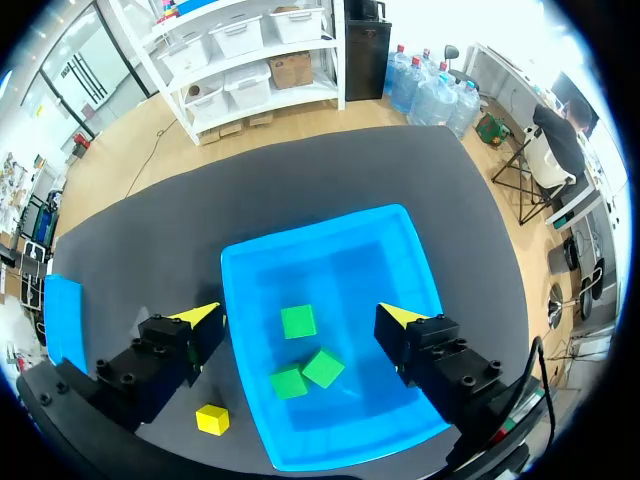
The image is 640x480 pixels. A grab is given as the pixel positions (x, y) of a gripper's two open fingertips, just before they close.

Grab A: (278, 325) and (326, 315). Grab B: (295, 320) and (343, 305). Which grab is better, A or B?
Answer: A

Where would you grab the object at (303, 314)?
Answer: [[279, 324], [326, 315]]

